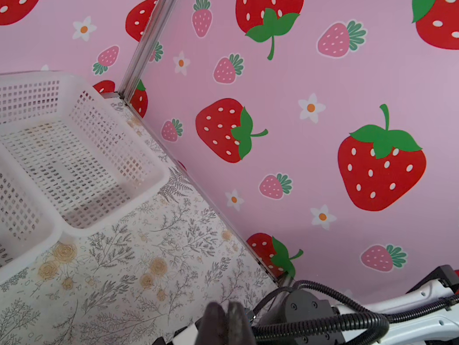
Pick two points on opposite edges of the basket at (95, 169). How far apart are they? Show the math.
True span: about 35.8 cm
Edge pixels: (19, 74), (125, 214)
Apparent span = sqrt((125 - 19)^2 + (214 - 74)^2) = 176 px
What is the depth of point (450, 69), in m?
0.544
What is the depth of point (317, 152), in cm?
71.1
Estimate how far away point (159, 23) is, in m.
0.837
